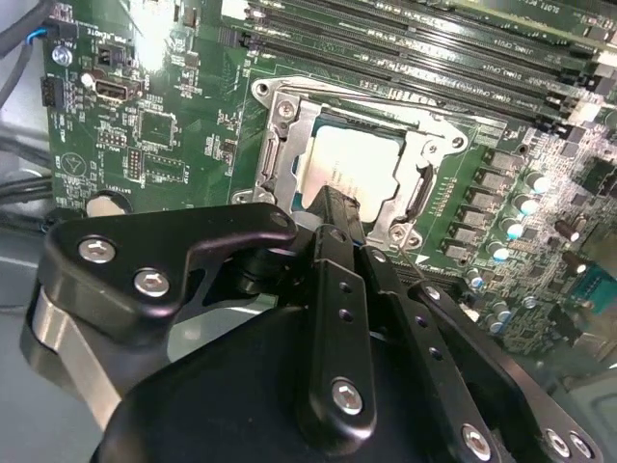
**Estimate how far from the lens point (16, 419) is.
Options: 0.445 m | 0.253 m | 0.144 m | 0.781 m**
0.144 m

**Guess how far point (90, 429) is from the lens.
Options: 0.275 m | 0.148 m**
0.148 m

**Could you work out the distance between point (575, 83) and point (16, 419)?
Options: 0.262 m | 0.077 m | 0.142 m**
0.262 m

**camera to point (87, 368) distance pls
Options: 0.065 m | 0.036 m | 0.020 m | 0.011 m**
0.065 m

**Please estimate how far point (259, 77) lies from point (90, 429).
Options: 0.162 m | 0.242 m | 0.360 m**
0.162 m

